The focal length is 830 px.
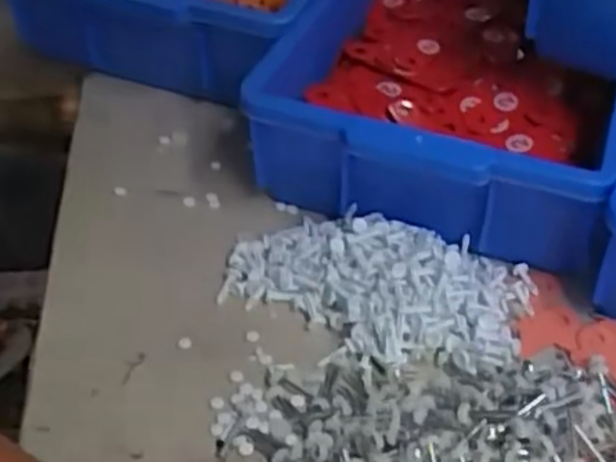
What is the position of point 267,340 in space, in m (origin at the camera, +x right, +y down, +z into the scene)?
(-0.022, 0.065, 0.510)

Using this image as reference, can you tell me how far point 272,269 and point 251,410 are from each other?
0.097m

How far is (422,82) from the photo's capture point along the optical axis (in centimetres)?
60.3

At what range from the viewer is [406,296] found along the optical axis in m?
0.496

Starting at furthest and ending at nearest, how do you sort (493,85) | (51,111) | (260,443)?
(51,111), (493,85), (260,443)

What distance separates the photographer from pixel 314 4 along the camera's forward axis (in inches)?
24.36

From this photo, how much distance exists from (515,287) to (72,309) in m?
0.269

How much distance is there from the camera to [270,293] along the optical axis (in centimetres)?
53.0

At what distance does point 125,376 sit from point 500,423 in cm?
21.1

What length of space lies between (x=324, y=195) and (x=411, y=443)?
0.649ft

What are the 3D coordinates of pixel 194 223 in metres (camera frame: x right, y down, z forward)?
(-0.073, -0.006, 0.578)

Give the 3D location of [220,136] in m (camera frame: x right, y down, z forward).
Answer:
(-0.063, -0.072, 0.642)

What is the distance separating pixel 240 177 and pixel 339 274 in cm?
12.9

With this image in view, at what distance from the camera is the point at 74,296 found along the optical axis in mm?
529

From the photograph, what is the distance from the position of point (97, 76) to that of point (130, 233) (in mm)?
169

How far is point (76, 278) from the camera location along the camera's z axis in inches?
21.24

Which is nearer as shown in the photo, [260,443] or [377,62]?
[260,443]

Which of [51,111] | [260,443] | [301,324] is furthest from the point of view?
[51,111]

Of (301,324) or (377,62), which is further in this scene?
(377,62)

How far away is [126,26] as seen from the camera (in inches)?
24.59

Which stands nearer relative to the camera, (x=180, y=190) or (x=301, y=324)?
(x=301, y=324)

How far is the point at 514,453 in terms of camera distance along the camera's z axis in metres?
0.425

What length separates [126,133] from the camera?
2.105 ft
